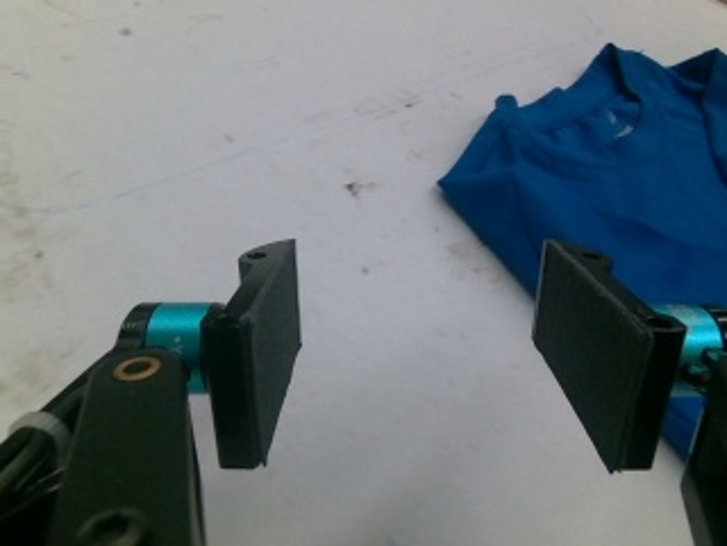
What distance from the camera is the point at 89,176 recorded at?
18.6 cm

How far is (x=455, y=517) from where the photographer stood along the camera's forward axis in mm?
128

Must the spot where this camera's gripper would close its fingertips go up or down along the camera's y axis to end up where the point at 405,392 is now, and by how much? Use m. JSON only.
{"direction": "down", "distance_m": 0.034}

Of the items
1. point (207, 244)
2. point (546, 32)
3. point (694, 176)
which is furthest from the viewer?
point (546, 32)

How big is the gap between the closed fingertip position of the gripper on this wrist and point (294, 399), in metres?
0.057

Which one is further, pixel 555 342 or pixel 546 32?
pixel 546 32

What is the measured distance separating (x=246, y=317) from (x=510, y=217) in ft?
0.448

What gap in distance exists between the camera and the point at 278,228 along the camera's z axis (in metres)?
0.184

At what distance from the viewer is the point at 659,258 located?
0.677 ft

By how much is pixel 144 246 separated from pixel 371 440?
0.326 ft

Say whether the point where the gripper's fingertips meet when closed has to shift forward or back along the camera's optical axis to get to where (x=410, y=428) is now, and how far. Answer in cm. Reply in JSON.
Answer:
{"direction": "forward", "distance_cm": 3.1}

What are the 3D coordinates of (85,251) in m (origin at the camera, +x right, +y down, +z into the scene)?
(-0.091, -0.007, 0.164)

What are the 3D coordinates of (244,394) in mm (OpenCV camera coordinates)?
(-18, 19, 77)

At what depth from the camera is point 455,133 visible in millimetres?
246

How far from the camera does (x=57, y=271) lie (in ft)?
0.514

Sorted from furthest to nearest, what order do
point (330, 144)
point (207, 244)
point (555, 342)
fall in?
point (330, 144) → point (207, 244) → point (555, 342)

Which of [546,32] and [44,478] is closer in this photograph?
[44,478]

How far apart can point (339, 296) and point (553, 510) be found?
0.295 feet

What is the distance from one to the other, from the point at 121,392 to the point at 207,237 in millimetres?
117

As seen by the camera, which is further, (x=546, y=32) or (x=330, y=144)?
(x=546, y=32)

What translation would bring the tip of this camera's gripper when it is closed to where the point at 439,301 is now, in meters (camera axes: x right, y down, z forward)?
(0.014, 0.008, 0.063)

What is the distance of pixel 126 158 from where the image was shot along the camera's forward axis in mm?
195

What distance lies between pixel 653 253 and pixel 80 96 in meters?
0.256

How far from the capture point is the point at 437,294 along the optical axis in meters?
0.176

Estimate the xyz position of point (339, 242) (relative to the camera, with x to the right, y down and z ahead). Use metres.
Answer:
(-0.009, -0.011, 0.185)

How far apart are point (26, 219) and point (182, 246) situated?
5.3cm

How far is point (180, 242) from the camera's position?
6.78 inches
